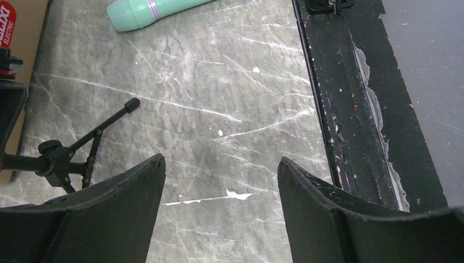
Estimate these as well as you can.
Is the tripod at (52,166) lost if only the right half of the frame is kept? Yes
With left and right reversed by mistake, which of the tripod at (52,166) or the microphone at (132,13) would be picked as 'the one on the right'? The tripod
To slide the microphone at (132,13) away from the centre of the photo, which side of it should you push on, left or right? Right
